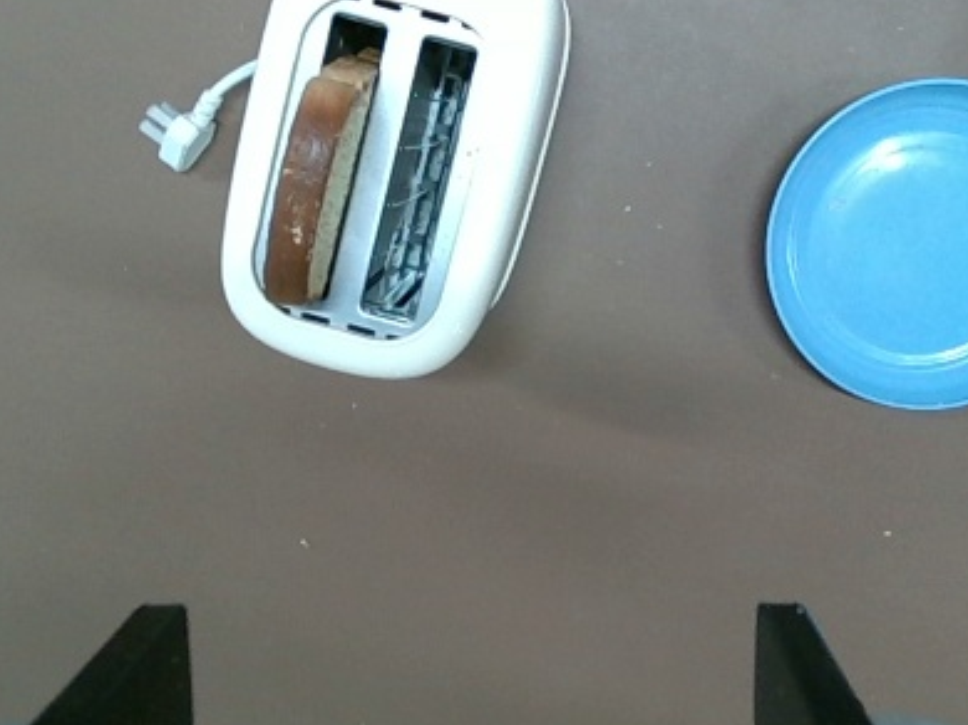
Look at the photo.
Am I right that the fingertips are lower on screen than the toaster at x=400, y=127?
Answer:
Yes.
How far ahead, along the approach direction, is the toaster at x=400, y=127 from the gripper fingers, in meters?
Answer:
I'd say 0.280 m.
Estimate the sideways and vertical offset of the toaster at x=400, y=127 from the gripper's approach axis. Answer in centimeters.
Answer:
It's 5.1 cm left and 9.8 cm up in the gripper's frame.
